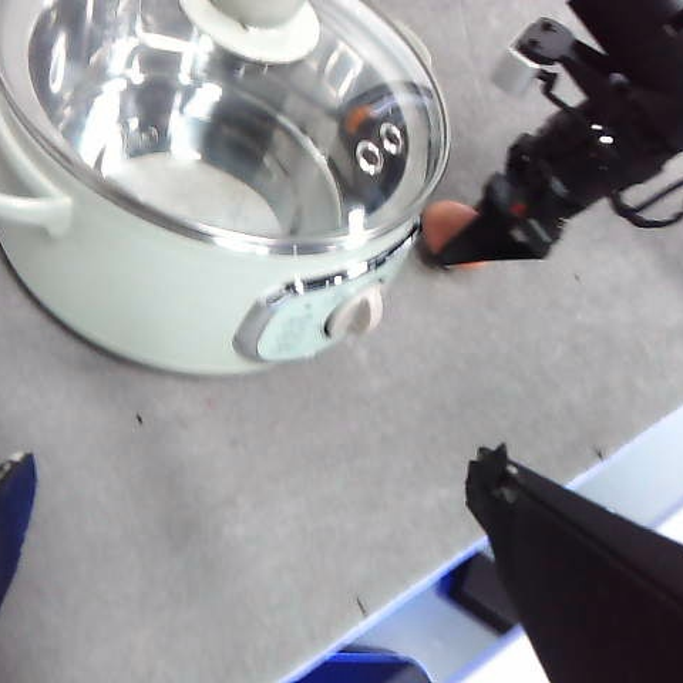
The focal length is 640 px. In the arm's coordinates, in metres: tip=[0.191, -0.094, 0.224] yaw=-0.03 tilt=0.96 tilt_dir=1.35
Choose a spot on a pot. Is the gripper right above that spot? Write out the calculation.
Pot: at (211, 181)
Going straight down, the gripper lands at: (136, 644)
Gap right in the picture ≈ 0.021 m
Gap up in the picture ≈ 0.304 m
Picture right, in the arm's axes = (cos(yaw), sin(yaw)) = (cos(-0.03), sin(-0.03)) = (1.000, -0.030)
Picture up, in the arm's axes = (-sin(yaw), cos(yaw)) = (0.030, 1.000)
Move = gap right * picture right + gap up * picture up = 0.021 * (1.000, -0.030) + 0.304 * (0.030, 1.000) = (0.030, 0.303) m
Target = tip + move = (0.191, -0.094) + (0.030, 0.303) = (0.221, 0.209) m
Length of the move = sqrt(0.030^2 + 0.303^2) = 0.304 m
Lined up (within 0.02 m)? 0.304 >= 0.02, so no
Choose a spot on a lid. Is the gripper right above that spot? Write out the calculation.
Lid: at (312, 152)
Going straight down, the gripper lands at: (136, 644)
Gap right in the picture ≈ 0.084 m
Gap up in the picture ≈ 0.306 m
Picture right, in the arm's axes = (cos(yaw), sin(yaw)) = (cos(-0.03), sin(-0.03)) = (1.000, -0.030)
Picture up, in the arm's axes = (-sin(yaw), cos(yaw)) = (0.030, 1.000)
Move = gap right * picture right + gap up * picture up = 0.084 * (1.000, -0.030) + 0.306 * (0.030, 1.000) = (0.093, 0.303) m
Target = tip + move = (0.191, -0.094) + (0.093, 0.303) = (0.284, 0.209) m
Length of the move = sqrt(0.093^2 + 0.303^2) = 0.317 m
Lined up (within 0.02 m)? 0.317 >= 0.02, so no
